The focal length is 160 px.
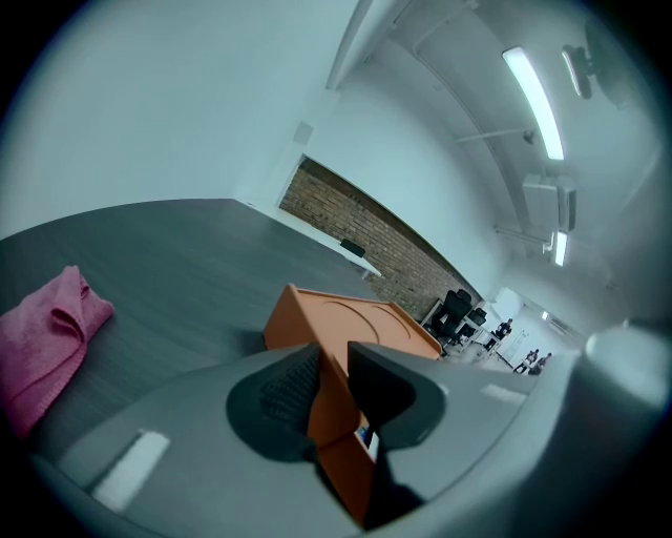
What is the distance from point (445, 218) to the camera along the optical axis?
6.395 feet

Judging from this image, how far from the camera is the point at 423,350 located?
0.612 feet

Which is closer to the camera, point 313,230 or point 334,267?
point 334,267

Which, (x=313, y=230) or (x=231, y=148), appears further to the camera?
(x=313, y=230)

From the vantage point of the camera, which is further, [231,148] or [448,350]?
[448,350]

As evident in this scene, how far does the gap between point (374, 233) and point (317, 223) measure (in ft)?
2.410

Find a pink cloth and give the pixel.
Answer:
(45, 336)

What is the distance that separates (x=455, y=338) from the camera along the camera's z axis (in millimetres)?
2063

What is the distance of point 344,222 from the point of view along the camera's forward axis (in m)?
1.835

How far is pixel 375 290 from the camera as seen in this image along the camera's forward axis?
233.3cm

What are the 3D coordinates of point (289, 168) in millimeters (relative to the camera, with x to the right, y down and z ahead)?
(-408, -948, 1346)

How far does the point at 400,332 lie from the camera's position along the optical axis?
197 mm

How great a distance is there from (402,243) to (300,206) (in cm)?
144.2

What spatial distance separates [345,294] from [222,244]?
0.332 meters

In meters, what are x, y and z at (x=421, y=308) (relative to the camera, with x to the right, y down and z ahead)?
(1.701, 0.774, 2.739)

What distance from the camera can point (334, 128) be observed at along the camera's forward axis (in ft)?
4.281

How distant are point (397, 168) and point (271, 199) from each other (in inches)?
56.21

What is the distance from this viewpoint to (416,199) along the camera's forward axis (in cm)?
176.6
